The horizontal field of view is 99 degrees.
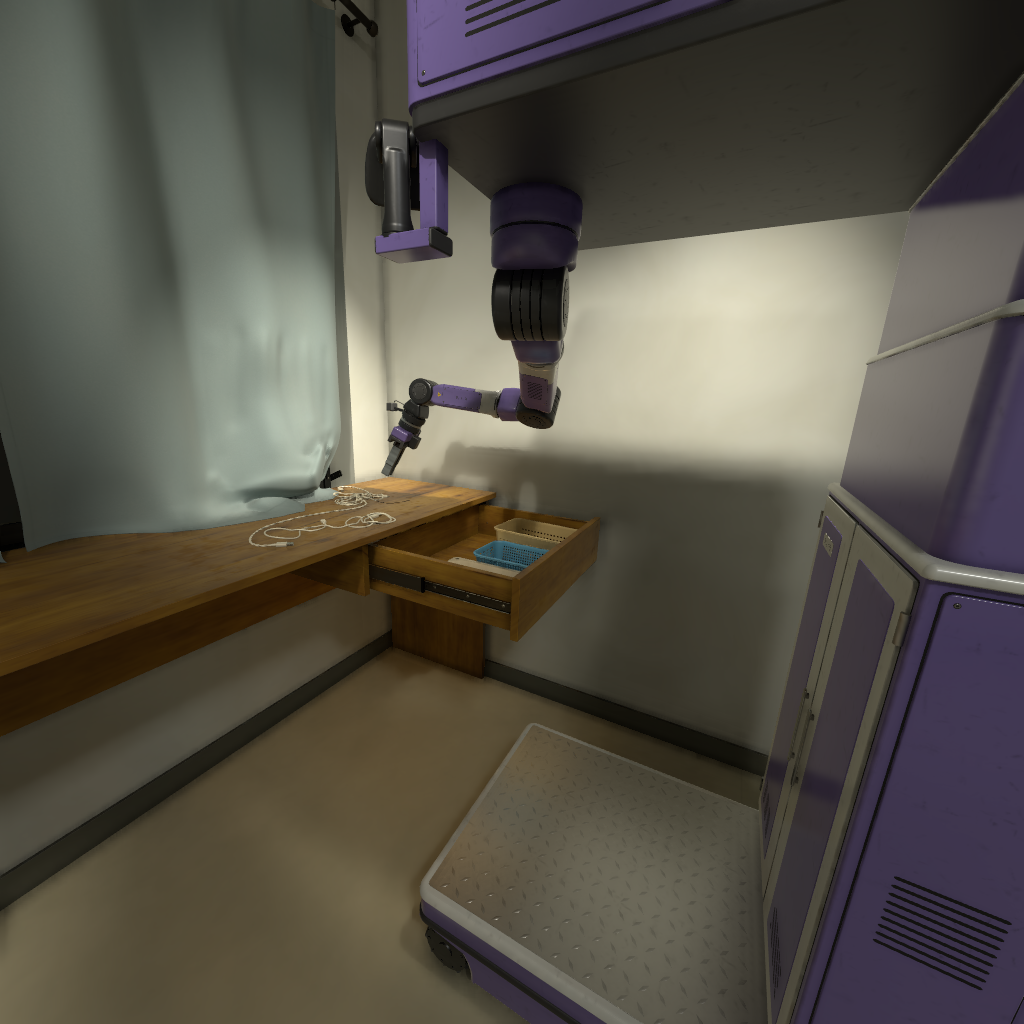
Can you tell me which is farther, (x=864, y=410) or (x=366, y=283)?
(x=366, y=283)

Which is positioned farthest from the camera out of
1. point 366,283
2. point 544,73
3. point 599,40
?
point 366,283

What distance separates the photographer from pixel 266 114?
109.2cm

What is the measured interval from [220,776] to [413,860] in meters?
0.64

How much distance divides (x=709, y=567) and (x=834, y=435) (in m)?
0.46

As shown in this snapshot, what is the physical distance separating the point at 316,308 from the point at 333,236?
24.9cm

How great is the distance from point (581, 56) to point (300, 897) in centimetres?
150.5

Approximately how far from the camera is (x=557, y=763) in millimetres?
1108

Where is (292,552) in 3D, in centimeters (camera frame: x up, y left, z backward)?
(-8.4, 45.5, -90.0)

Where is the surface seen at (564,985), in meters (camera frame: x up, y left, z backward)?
(-0.753, -0.083, -0.690)

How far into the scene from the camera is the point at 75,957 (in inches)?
33.29

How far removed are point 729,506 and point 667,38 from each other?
1036 mm

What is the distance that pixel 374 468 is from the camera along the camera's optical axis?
1695mm

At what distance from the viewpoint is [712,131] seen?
505 millimetres

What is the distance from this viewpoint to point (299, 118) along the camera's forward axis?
114.8cm

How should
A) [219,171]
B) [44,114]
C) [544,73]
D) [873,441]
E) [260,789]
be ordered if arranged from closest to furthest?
[544,73] → [873,441] → [44,114] → [219,171] → [260,789]

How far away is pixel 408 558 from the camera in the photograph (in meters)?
1.02

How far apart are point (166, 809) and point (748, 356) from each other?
1.94m

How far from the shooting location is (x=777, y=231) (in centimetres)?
104.5

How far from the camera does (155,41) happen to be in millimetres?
910

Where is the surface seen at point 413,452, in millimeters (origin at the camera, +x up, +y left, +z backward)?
(232, 385, -1694)

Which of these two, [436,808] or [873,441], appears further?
[436,808]

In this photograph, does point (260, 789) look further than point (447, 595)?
Yes
